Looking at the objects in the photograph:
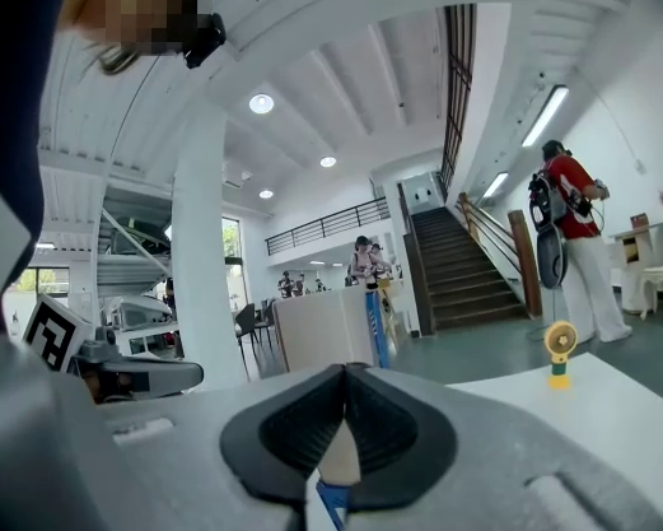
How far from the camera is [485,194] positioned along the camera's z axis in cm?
347.7

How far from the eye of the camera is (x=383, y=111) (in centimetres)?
552.7

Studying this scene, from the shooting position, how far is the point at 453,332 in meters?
1.99

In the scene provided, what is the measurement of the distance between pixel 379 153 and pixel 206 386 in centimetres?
803.9

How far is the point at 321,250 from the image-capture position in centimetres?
762.7

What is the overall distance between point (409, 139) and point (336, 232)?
4524 millimetres

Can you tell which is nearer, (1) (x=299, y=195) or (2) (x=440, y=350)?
(2) (x=440, y=350)

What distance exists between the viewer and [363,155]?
6.95 m

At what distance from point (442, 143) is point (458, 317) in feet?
21.54

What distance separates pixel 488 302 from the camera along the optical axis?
6.854ft

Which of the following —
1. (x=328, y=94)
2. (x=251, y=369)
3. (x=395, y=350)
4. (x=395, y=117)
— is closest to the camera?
(x=395, y=350)

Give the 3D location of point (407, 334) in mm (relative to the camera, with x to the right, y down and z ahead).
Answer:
(1017, 926, 2369)

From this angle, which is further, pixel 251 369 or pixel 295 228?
pixel 295 228

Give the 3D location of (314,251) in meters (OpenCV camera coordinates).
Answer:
(-0.671, -0.564, 7.749)

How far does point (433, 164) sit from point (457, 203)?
11.550ft

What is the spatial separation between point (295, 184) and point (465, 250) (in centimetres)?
740.3

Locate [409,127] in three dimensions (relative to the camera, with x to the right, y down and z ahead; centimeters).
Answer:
(283.9, -523.2, 603.8)

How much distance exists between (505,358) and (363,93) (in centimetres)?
713.6

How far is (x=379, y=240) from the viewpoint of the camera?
21.784 ft

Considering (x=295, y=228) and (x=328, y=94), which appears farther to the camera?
(x=295, y=228)

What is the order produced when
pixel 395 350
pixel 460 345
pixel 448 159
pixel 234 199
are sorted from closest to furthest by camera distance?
pixel 460 345 → pixel 395 350 → pixel 448 159 → pixel 234 199

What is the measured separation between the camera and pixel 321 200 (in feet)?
25.68

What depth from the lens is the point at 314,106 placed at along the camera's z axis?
4999 mm
